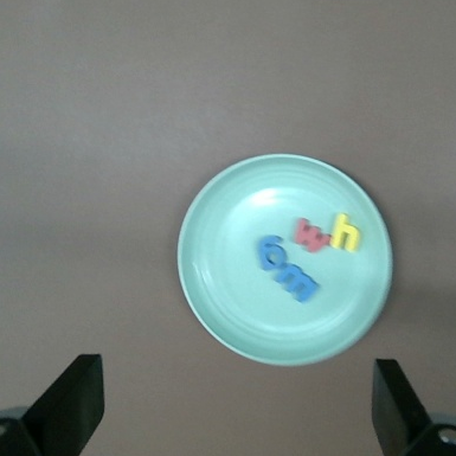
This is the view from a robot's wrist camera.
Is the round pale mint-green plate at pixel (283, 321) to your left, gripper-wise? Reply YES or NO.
NO

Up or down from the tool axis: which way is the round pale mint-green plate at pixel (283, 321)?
down

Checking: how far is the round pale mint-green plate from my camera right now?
roughly 45.5 centimetres

